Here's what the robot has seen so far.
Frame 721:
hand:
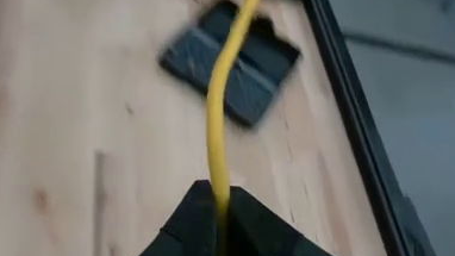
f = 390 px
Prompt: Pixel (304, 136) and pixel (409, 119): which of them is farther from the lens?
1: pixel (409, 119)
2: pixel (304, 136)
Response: 1

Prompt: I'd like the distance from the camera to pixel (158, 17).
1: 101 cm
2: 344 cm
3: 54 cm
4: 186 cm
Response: 3

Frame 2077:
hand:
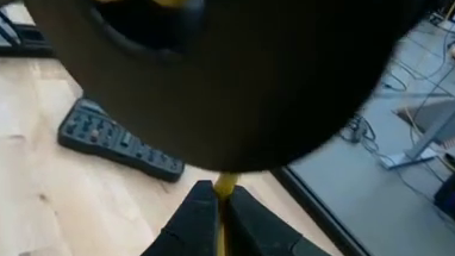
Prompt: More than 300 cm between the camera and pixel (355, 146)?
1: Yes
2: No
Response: 2

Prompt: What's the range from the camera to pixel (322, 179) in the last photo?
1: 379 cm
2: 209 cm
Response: 2

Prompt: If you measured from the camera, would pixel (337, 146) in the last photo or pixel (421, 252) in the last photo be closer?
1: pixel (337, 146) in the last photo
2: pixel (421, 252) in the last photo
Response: 2

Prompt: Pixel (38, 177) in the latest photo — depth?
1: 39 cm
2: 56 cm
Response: 1

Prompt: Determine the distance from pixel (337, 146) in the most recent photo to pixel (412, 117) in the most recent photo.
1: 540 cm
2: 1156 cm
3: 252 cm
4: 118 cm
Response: 4

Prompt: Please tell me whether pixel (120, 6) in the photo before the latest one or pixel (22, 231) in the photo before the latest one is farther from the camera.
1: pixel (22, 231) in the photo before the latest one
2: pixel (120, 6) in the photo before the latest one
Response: 2

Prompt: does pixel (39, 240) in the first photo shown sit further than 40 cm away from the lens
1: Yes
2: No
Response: 2

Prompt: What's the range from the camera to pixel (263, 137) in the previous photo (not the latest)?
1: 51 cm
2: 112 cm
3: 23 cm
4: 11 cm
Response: 1

